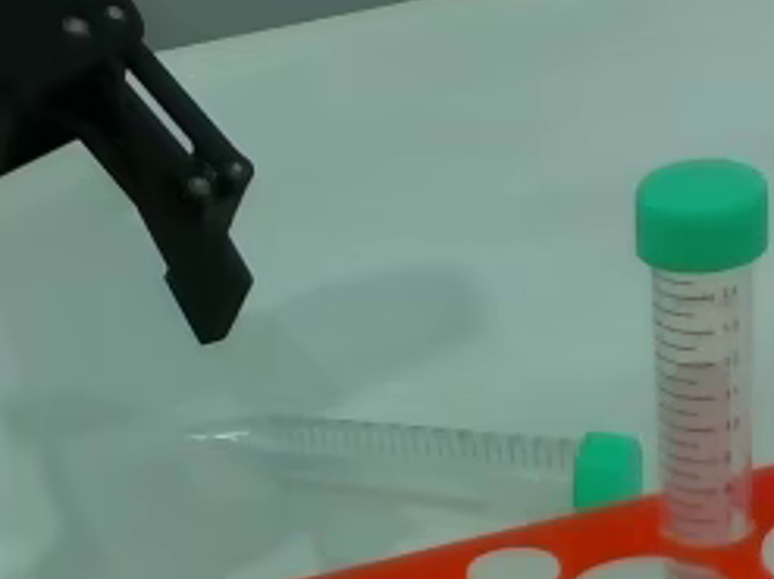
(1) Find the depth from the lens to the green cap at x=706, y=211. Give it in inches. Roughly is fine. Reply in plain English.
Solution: The green cap at x=706, y=211 sits 12 inches from the camera.
